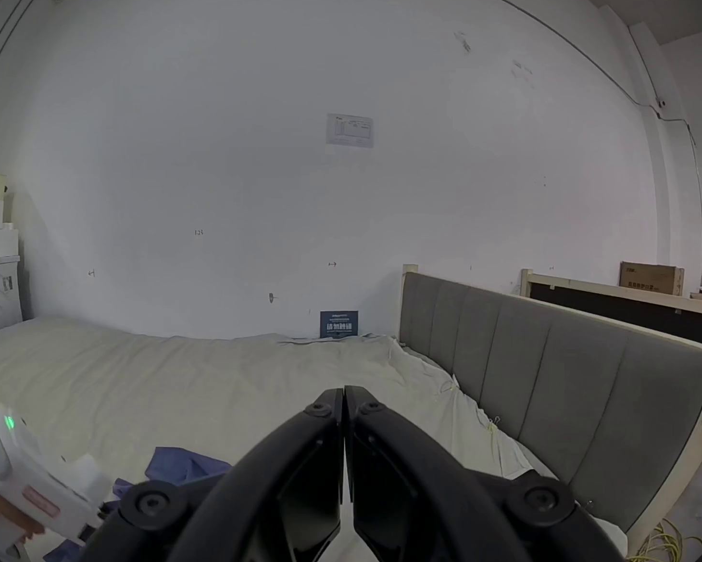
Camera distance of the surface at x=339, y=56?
109.2cm
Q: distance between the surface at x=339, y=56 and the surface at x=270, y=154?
65.9cm
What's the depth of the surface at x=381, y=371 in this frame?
82.9cm
